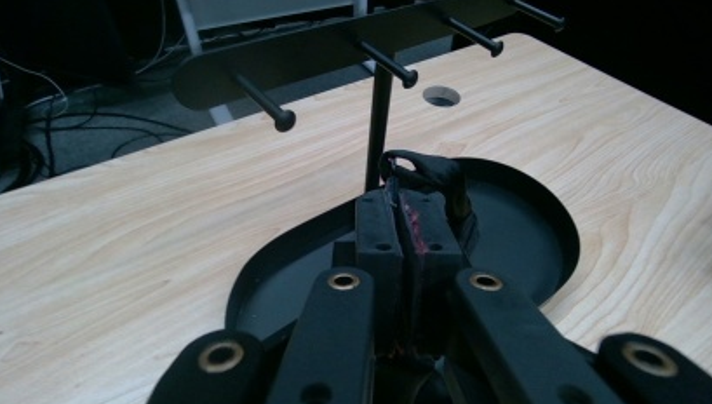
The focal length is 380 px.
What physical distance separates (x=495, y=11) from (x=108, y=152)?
4.781 ft

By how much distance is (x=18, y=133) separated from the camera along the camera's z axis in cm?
130.5

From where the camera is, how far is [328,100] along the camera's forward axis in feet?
1.567

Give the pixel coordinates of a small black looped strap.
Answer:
[434, 176]

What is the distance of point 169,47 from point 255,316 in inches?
71.56

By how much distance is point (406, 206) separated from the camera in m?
0.102

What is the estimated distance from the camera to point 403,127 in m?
0.445

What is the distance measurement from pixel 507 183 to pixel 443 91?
0.186 m

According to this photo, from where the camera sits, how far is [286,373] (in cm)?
5.1

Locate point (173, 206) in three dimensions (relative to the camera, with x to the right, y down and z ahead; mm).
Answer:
(-172, 4, 355)

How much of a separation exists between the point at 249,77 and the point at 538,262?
0.280 m

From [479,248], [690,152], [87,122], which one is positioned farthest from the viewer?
[87,122]

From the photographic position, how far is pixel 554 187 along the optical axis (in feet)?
1.271

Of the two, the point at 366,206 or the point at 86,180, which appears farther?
the point at 86,180

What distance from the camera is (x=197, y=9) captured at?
141.6 cm

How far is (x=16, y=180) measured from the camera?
47.97 inches

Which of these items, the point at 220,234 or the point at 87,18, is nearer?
the point at 220,234

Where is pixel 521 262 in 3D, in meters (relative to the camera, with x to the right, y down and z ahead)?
(0.142, 0.052, 0.324)

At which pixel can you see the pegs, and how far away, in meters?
(396, 70), 0.172 meters
